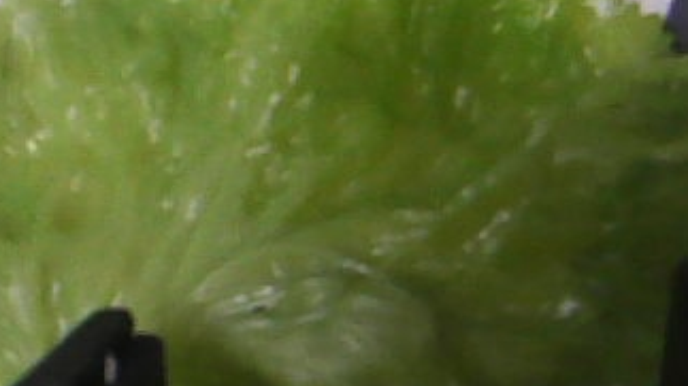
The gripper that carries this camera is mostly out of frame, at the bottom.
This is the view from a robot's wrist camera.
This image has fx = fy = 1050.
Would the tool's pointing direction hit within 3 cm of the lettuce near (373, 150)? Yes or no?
yes
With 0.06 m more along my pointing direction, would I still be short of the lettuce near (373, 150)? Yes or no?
no
